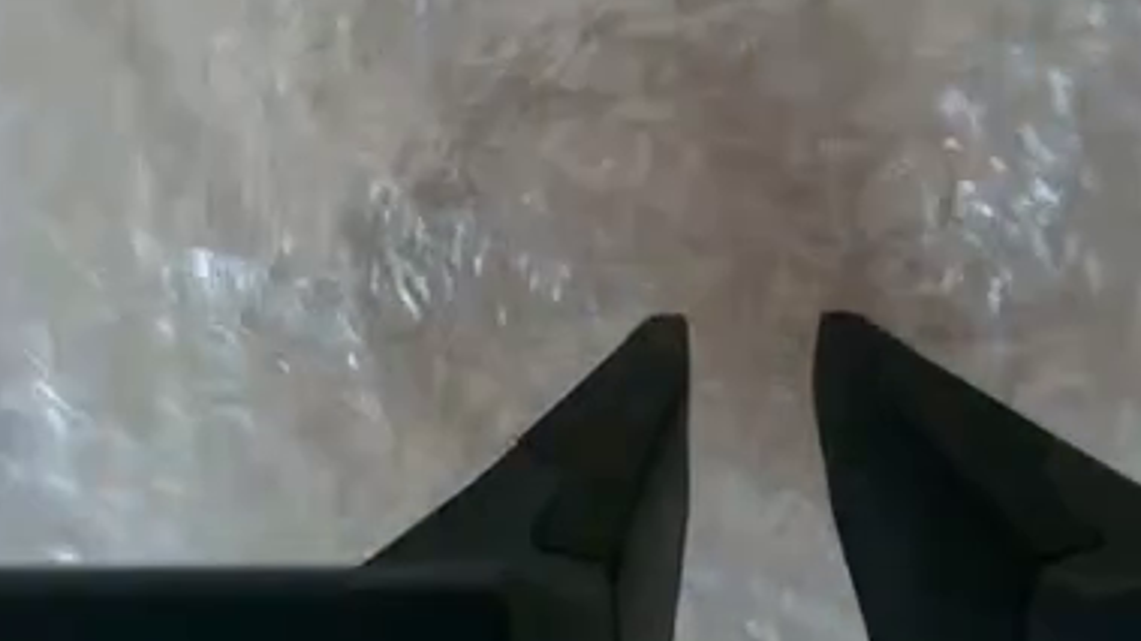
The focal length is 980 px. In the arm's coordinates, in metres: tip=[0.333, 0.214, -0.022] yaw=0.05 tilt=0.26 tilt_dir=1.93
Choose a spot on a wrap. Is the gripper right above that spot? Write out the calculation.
Wrap: pixel (612, 43)
Going straight down, the gripper lands at: (765, 345)
Gap right in the picture ≈ -0.018 m
Gap up in the picture ≈ 0.035 m
Picture right, in the arm's axes = (cos(yaw), sin(yaw)) = (cos(0.05), sin(0.05)) = (0.999, 0.050)
Picture up, in the arm's axes = (-sin(yaw), cos(yaw)) = (-0.050, 0.999)
Move = gap right * picture right + gap up * picture up = -0.018 * (0.999, 0.050) + 0.035 * (-0.050, 0.999) = (-0.020, 0.034) m
Target = tip + move = (0.333, 0.214) + (-0.020, 0.034) = (0.313, 0.248) m
Length of the move = sqrt((-0.020)^2 + 0.034^2) = 0.039 m
Lined up (within 0.02 m)? 0.039 >= 0.02, so no
